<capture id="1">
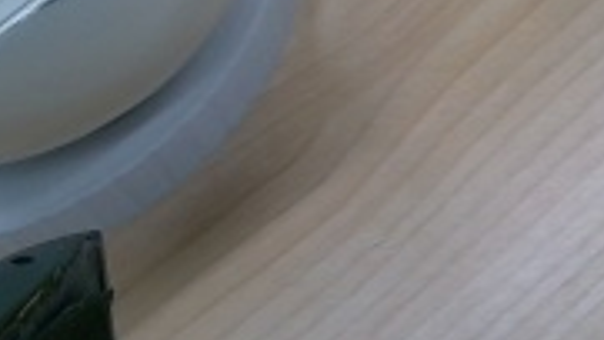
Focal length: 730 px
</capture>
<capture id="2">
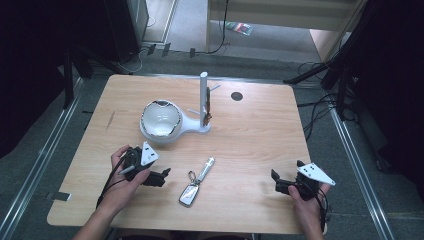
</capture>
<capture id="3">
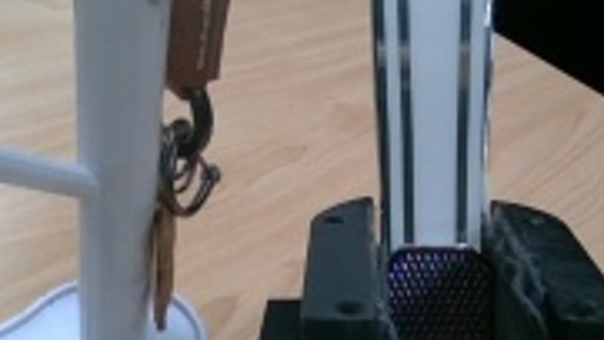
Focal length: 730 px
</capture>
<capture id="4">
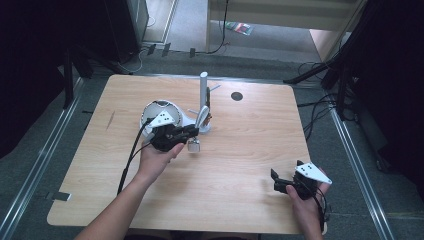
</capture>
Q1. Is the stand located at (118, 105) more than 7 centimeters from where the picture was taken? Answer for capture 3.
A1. Yes

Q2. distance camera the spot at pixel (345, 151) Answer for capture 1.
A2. About 18 centimeters

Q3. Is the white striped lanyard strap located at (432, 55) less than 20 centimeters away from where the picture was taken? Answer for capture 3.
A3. Yes

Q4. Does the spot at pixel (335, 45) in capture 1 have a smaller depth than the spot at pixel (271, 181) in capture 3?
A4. Yes

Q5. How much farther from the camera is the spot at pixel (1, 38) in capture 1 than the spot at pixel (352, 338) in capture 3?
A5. 5 centimeters

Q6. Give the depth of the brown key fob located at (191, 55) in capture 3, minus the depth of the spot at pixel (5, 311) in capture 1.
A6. 10 centimeters

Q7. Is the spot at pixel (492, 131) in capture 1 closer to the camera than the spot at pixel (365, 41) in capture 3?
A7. Yes

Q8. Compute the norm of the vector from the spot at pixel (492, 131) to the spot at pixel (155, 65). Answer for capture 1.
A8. About 8 centimeters

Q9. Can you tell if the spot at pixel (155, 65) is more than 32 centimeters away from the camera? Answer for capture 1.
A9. No

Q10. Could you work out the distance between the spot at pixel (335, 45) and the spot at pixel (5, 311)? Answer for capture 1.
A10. About 14 centimeters

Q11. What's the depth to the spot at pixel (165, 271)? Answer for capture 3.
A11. About 20 centimeters

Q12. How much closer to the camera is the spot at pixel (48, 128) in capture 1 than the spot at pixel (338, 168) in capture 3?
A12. 20 centimeters

